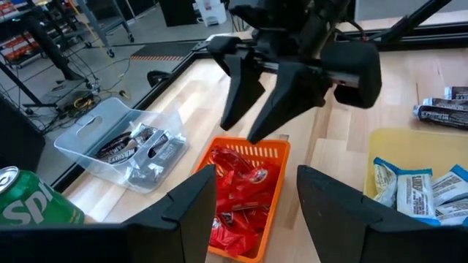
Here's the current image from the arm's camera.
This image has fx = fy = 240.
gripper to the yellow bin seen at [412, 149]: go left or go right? To reach the yellow bin seen at [412, 149], the hand has to go right.
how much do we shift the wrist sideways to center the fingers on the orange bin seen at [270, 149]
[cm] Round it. The horizontal offset in the image from the tool tip to the orange bin seen at [270, 149] is 4 centimeters to the right.
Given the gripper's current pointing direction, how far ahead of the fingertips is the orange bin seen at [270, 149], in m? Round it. Moving straight along its axis, the tool tip reaches the level of the orange bin seen at [270, 149] after 0.19 meters.
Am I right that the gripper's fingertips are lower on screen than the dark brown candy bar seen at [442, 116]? Yes.
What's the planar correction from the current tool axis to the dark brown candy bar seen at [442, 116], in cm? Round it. The alignment correction needed for the dark brown candy bar seen at [442, 116] in the end effector's frame is 28 centimeters to the right and 3 centimeters down.
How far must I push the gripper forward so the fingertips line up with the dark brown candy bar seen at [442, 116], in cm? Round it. In the gripper's forward direction, the gap from the tips to the dark brown candy bar seen at [442, 116] measures 22 centimeters.
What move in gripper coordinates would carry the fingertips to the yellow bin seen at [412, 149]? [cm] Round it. The fingertips will meet the yellow bin seen at [412, 149] after a gripper-frame move of 19 centimeters to the right, 5 centimeters down and 15 centimeters forward.
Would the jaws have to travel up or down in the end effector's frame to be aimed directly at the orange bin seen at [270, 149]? For pointing at the orange bin seen at [270, 149], the required vertical shift in the gripper's frame is down.
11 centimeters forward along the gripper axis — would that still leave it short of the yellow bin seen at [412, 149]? Yes
